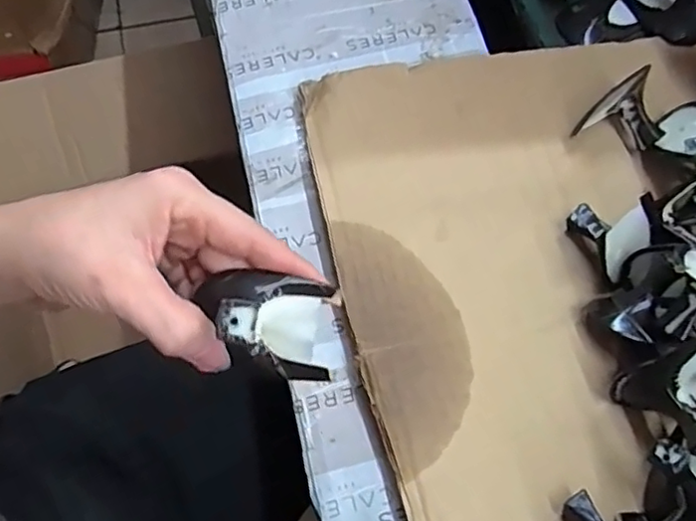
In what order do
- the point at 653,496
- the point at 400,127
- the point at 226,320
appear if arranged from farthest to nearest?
the point at 400,127, the point at 653,496, the point at 226,320

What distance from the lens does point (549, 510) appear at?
1.105 ft

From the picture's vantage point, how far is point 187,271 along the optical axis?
304 millimetres

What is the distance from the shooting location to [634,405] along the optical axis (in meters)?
0.362

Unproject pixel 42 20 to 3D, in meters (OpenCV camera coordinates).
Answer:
(-0.552, -0.434, 1.111)

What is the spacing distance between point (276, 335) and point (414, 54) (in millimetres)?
277

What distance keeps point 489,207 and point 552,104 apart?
0.323 ft

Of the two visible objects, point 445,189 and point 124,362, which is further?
point 124,362

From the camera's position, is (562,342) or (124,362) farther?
(124,362)

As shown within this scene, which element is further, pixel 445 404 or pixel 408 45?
pixel 408 45

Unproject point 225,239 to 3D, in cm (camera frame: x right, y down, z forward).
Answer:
(-5.5, -1.0, 27.7)

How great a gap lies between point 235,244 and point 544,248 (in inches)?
8.66

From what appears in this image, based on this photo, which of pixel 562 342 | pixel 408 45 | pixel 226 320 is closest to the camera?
pixel 226 320

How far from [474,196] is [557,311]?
0.092m

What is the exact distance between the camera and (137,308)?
24.9 centimetres

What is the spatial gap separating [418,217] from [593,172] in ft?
0.439

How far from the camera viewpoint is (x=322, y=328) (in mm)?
386

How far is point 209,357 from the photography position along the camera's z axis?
0.888 ft

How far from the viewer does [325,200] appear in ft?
1.297

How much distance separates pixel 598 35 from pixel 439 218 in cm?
21.8

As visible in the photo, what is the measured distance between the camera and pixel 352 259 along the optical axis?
0.383 metres

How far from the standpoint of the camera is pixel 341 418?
1.198ft

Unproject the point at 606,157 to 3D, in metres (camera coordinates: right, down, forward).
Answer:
(0.183, -0.073, 0.437)
